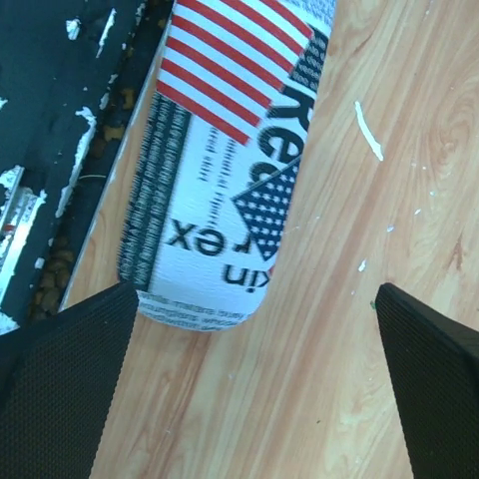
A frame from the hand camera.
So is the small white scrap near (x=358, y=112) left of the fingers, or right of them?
Right.
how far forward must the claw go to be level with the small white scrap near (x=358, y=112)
About 4.4 inches.
